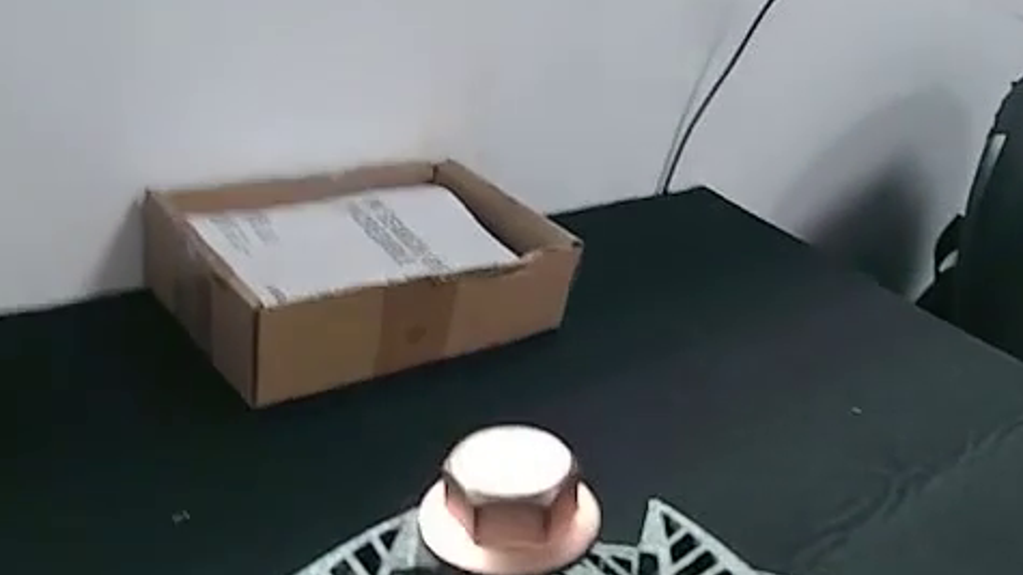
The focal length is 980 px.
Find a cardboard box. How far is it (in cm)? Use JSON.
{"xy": [302, 347], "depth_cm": 40.5}
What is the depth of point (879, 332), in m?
0.596
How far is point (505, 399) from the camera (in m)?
0.451
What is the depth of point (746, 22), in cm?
72.8
